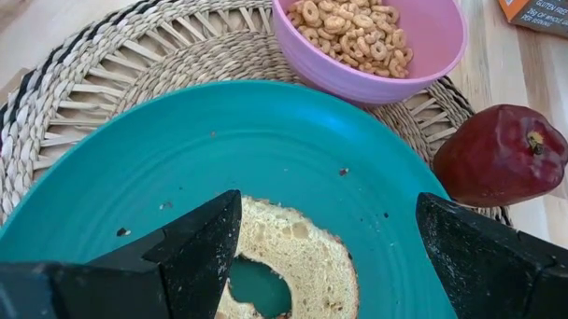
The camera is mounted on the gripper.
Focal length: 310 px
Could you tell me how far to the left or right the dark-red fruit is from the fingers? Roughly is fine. 11 cm to the right
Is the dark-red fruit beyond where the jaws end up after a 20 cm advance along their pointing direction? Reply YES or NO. NO
